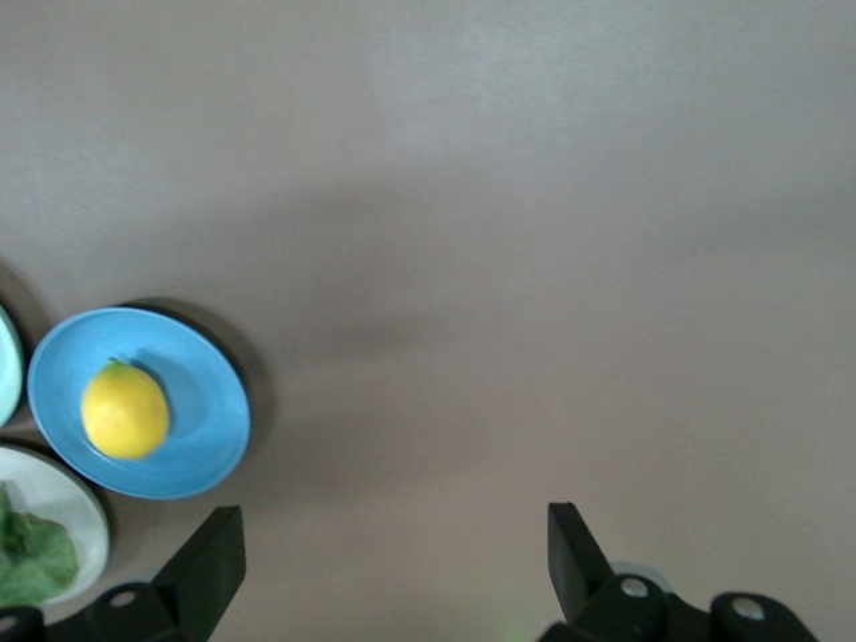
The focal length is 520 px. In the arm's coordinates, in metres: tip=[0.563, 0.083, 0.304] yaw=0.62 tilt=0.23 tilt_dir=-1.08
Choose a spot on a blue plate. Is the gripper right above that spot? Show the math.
Blue plate: pixel (203, 448)
Going straight down, the gripper lands at: (425, 274)
Gap right in the image ≈ -0.215 m
Gap up in the image ≈ -0.166 m
Image right, in the arm's axes = (cos(yaw), sin(yaw)) = (cos(0.62), sin(0.62)) = (0.814, 0.581)
Image up, in the arm's axes = (-sin(yaw), cos(yaw)) = (-0.581, 0.814)
Move = gap right × image right + gap up × image up = -0.215 × (0.814, 0.581) + (-0.166) × (-0.581, 0.814) = (-0.079, -0.260) m
Target = tip + move = (0.563, 0.083) + (-0.079, -0.260) = (0.484, -0.177) m
Length of the move = √((-0.079)² + (-0.260)²) = 0.272 m
Lined up (within 0.02 m)? 0.272 ≥ 0.02, so no
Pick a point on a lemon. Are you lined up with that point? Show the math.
Lemon: pixel (123, 408)
Going straight down, the gripper lands at: (425, 274)
Gap right in the image ≈ -0.252 m
Gap up in the image ≈ -0.099 m
Image right, in the arm's axes = (cos(yaw), sin(yaw)) = (cos(0.62), sin(0.62)) = (0.814, 0.581)
Image up, in the arm's axes = (-sin(yaw), cos(yaw)) = (-0.581, 0.814)
Move = gap right × image right + gap up × image up = -0.252 × (0.814, 0.581) + (-0.099) × (-0.581, 0.814) = (-0.148, -0.227) m
Target = tip + move = (0.563, 0.083) + (-0.148, -0.227) = (0.415, -0.144) m
Length of the move = √((-0.148)² + (-0.227)²) = 0.271 m
Lined up (within 0.02 m)? 0.271 ≥ 0.02, so no
